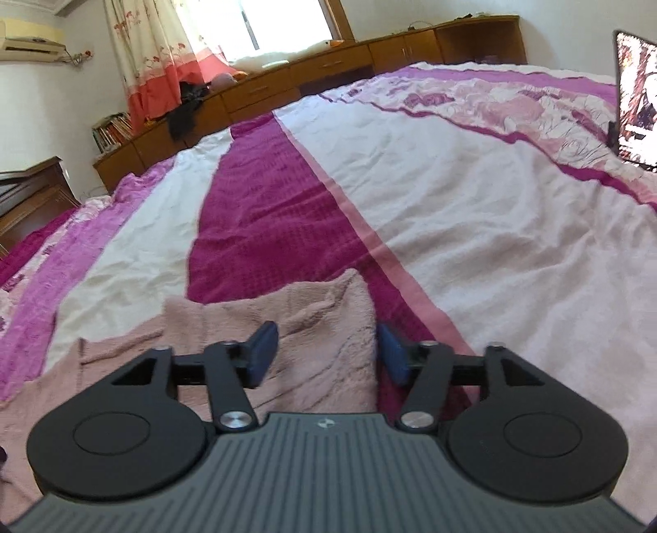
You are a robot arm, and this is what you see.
nearest pick (point (302, 127), point (483, 117)): Point (483, 117).
viewer distance to point (130, 178): 43.7 inches.
point (311, 193)/point (471, 51) closer to camera: Point (311, 193).
